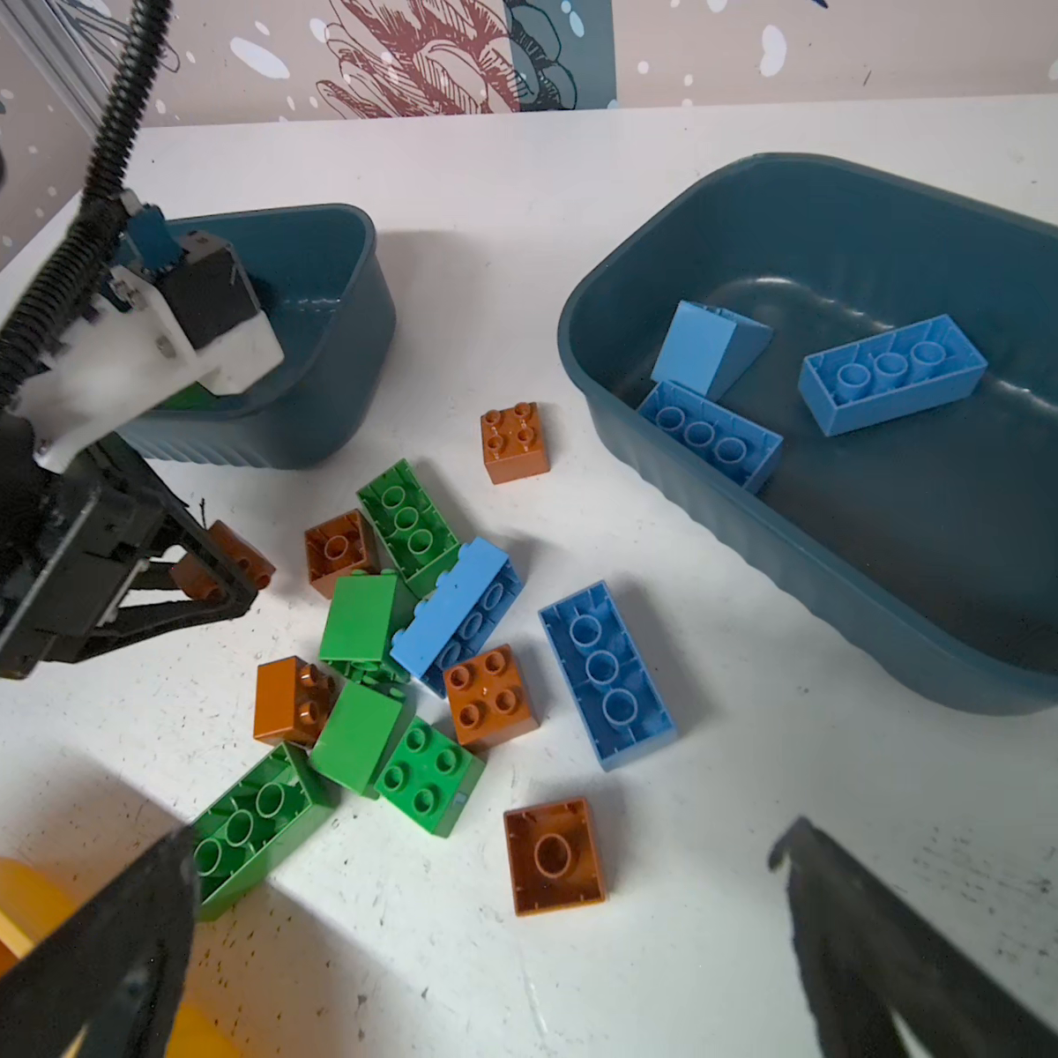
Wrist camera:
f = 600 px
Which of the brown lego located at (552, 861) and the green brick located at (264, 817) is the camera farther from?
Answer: The green brick.
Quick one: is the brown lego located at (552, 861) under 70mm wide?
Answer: Yes.
